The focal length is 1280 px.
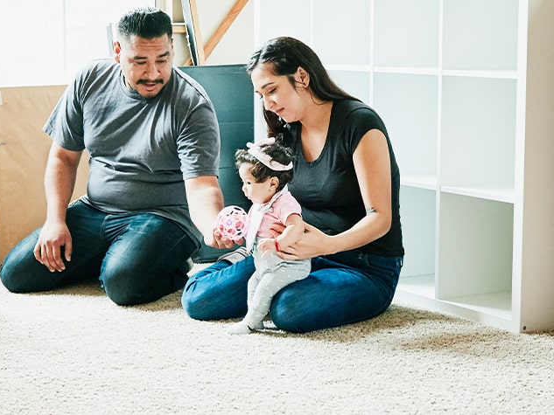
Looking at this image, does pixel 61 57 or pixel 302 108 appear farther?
pixel 61 57

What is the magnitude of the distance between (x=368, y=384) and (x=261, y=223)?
57 centimetres

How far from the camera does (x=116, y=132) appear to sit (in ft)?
12.5

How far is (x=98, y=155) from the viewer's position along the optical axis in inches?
154

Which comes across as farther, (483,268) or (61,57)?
(61,57)

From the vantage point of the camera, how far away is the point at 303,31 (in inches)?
157

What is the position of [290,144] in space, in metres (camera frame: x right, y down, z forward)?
(0.03, -0.17, 3.37)

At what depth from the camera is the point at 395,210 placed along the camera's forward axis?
3361 millimetres

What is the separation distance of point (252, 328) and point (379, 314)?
1.36ft

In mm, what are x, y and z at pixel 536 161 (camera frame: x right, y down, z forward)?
(643, -115, 3207)

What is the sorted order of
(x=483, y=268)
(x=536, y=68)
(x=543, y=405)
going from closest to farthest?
(x=543, y=405) < (x=536, y=68) < (x=483, y=268)

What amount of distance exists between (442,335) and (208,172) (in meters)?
0.81

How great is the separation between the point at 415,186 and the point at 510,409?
48.7 inches

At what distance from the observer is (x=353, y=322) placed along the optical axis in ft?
11.1

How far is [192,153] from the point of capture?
3.58 meters

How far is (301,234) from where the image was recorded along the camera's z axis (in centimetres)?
315

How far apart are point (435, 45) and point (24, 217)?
153 centimetres

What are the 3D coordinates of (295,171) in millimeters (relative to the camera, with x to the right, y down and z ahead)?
(48, -95, 3382)

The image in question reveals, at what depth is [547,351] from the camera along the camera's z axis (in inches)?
121

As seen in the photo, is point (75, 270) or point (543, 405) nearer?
point (543, 405)

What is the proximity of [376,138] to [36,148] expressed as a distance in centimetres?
162

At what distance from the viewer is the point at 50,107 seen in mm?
4417

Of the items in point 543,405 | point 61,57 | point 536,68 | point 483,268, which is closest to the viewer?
point 543,405
